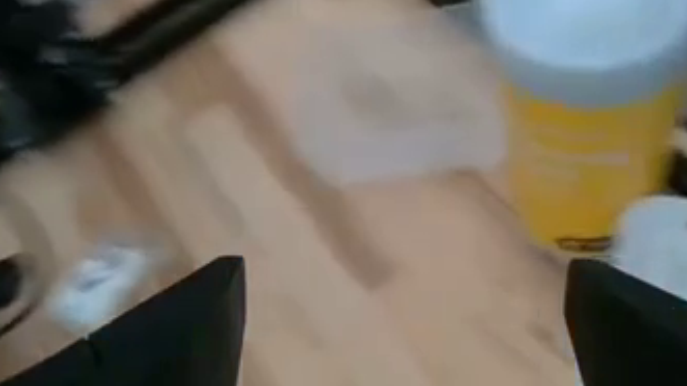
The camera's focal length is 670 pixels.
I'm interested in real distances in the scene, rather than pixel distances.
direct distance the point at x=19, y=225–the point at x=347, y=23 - 0.376 metres
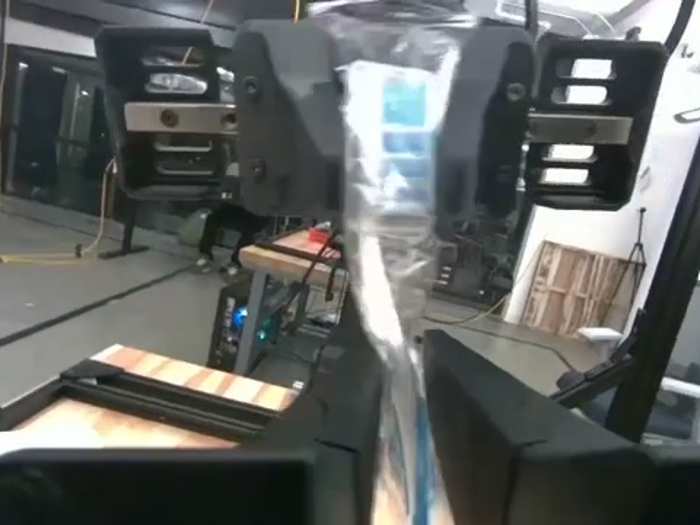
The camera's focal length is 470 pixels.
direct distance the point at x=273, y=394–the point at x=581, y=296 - 5.076 metres
